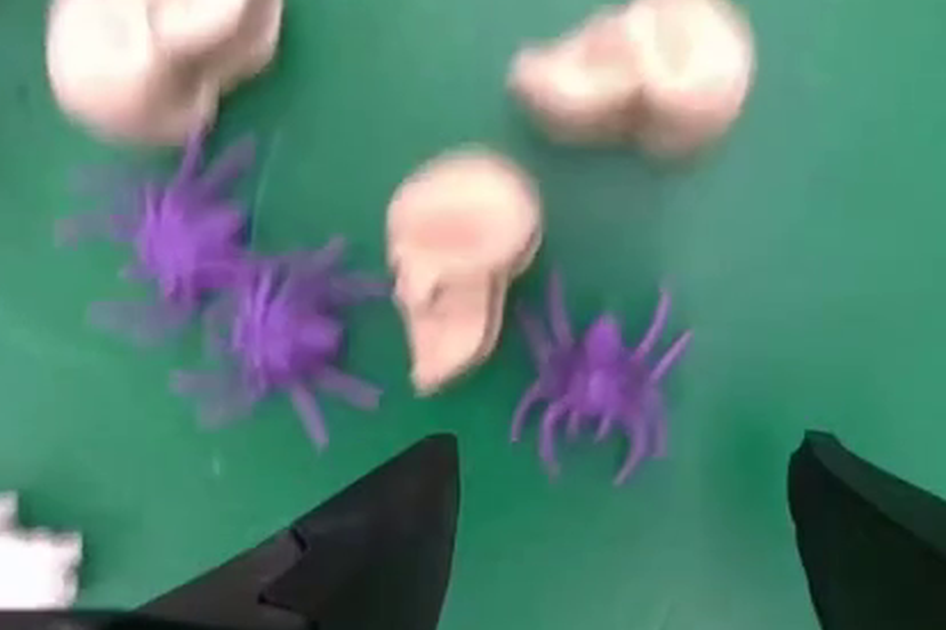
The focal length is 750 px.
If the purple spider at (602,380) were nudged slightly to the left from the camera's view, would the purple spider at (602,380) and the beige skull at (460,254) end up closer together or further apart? Closer together
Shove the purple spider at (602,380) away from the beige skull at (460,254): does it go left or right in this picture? Right
